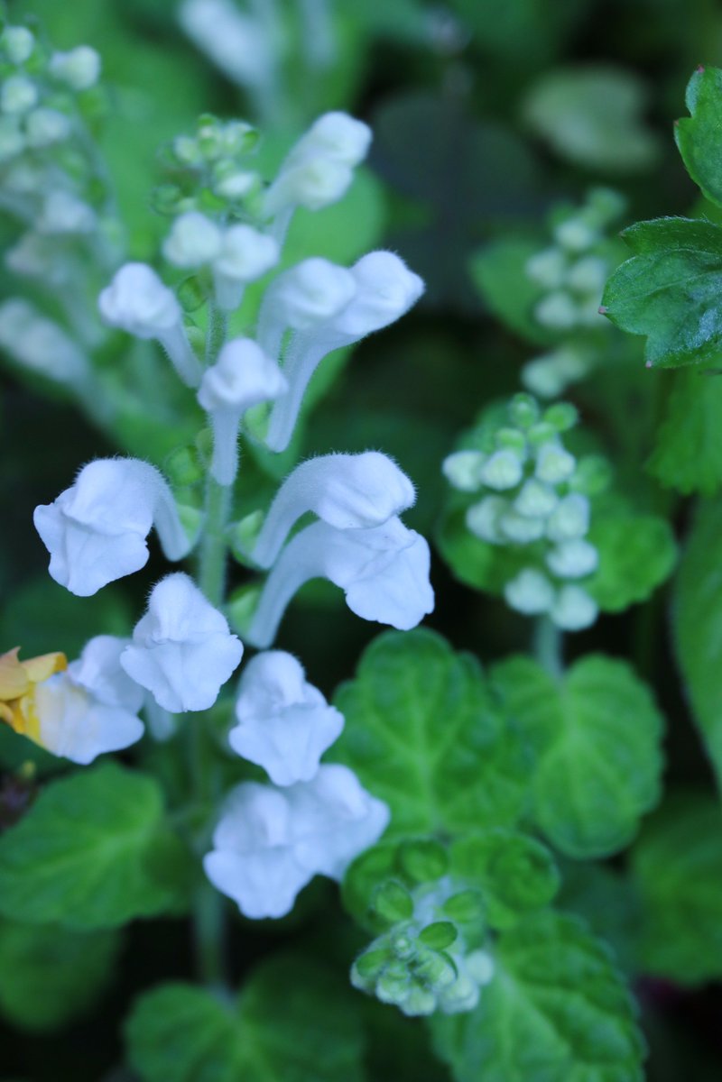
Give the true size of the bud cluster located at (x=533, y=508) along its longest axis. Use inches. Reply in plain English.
I make the bud cluster located at (x=533, y=508) about 1.1 inches.
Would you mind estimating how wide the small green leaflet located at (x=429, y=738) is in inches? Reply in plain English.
0.7 inches
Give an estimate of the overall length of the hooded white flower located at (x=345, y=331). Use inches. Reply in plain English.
It's 0.9 inches long.
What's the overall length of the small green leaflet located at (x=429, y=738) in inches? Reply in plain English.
I make the small green leaflet located at (x=429, y=738) about 1.0 inches.
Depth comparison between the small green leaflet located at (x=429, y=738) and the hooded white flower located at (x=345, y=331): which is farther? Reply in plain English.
The more distant is the small green leaflet.
